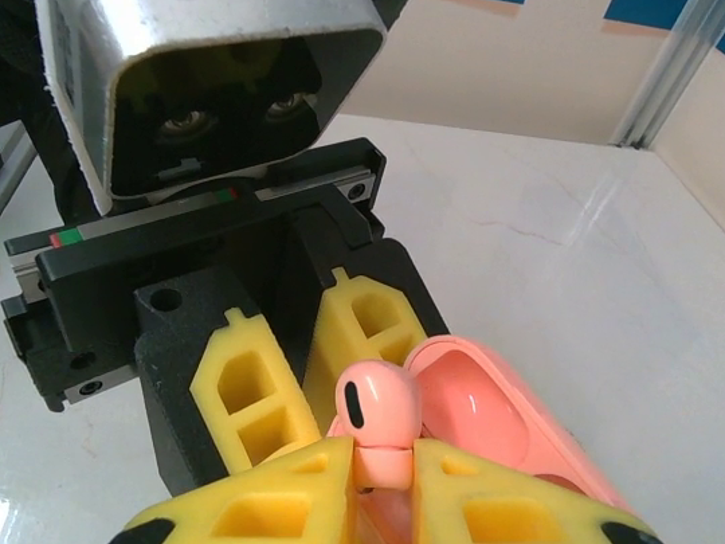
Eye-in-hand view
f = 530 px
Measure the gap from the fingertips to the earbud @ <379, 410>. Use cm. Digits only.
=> 1.4
